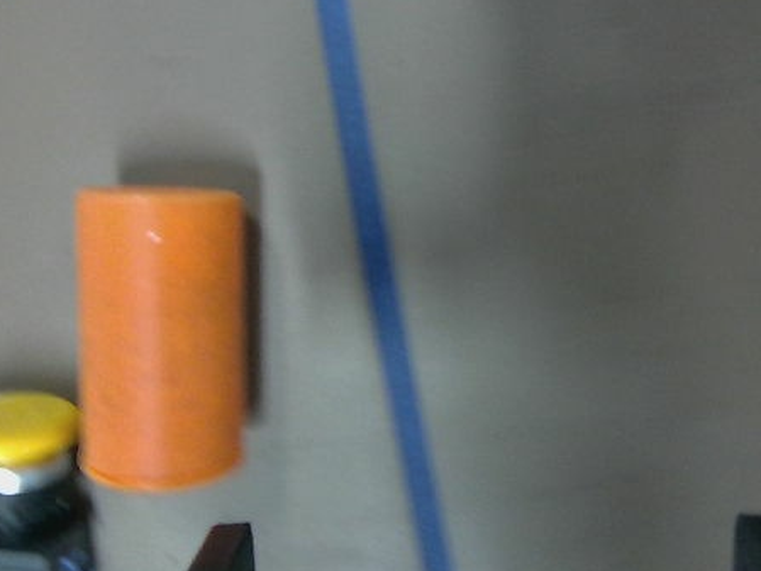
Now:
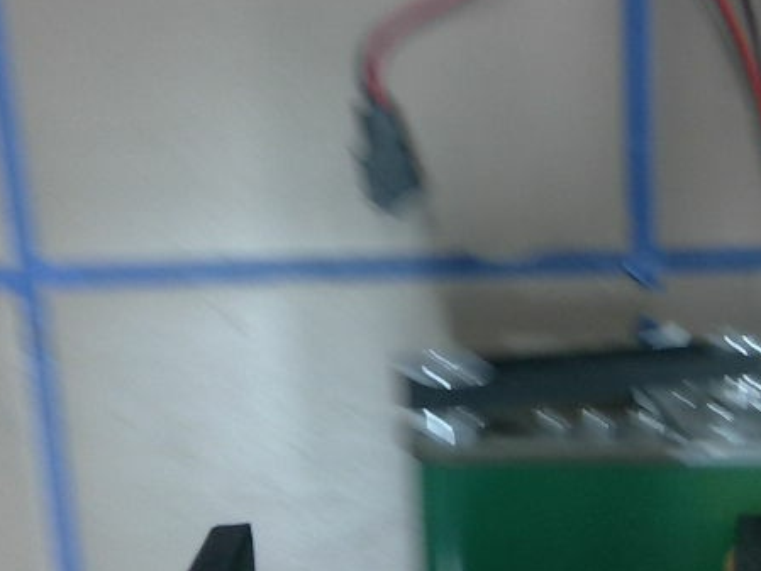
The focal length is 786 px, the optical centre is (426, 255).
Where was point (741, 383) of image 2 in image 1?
out of view
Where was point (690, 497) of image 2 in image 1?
out of view
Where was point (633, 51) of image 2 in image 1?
out of view
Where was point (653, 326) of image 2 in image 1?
out of view
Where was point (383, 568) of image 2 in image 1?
out of view
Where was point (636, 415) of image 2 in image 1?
out of view
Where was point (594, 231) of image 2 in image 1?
out of view
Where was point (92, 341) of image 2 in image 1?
out of view
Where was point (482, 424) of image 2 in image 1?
out of view
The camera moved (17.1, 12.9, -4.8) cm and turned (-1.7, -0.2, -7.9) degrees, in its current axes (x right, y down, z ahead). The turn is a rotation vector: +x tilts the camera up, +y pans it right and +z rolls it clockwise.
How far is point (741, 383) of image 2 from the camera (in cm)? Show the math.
Match in image 1: out of view, so can't triangulate
Depth by eye ≈ 25.9 cm
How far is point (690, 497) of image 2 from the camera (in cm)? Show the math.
Match in image 1: out of view, so can't triangulate
Depth by eye ≈ 23.4 cm
